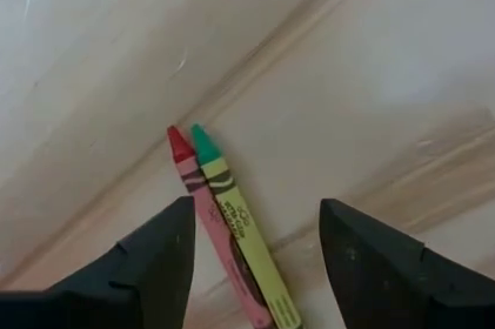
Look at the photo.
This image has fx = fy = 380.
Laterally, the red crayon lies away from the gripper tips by 1 cm to the left.
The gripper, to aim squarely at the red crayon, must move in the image down.
